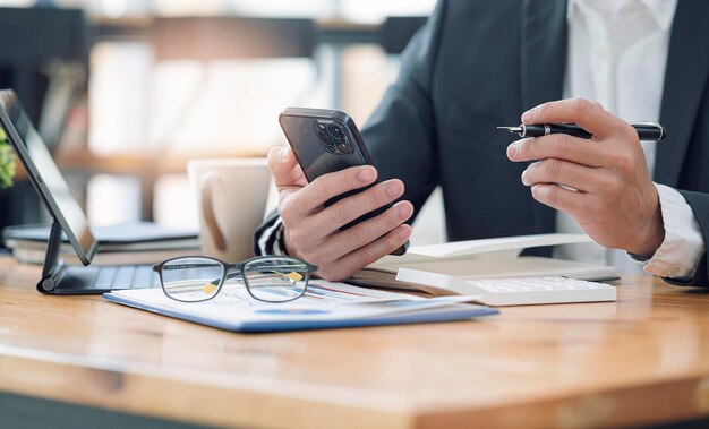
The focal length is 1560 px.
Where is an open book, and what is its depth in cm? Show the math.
Position in the image: (477, 264)
Edges: (348, 280), (613, 268)
Size in pixels = √((613 − 348)² + (280 − 268)²) = 265 px
Actual size ≈ 23.9 cm
Depth = focal length × actual size ÷ size in pixels = 1560 × 23.9 ÷ 265 = 140.7 cm
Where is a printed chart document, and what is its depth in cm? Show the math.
Position in the image: (304, 310)
Edges: (107, 297), (494, 310)
Size in pixels = √((494 − 107)² + (310 − 297)²) = 387 px
Actual size ≈ 29.6 cm
Depth = focal length × actual size ÷ size in pixels = 1560 × 29.6 ÷ 387 = 119.3 cm
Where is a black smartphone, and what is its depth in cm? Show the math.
Position in the image: (329, 149)
Edges: (296, 108), (406, 251)
Size in pixels = √((406 − 296)² + (251 − 108)²) = 180 px
Actual size ≈ 15.8 cm
Depth = focal length × actual size ÷ size in pixels = 1560 × 15.8 ÷ 180 = 136.9 cm
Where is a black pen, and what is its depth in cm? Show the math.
Position in the image: (583, 134)
Edges: (497, 127), (665, 131)
Size in pixels = √((665 − 497)² + (131 − 127)²) = 168 px
Actual size ≈ 14.9 cm
Depth = focal length × actual size ÷ size in pixels = 1560 × 14.9 ÷ 168 = 138.4 cm
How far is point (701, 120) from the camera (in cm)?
164.8
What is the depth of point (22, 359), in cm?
106.2
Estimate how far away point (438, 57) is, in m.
1.866
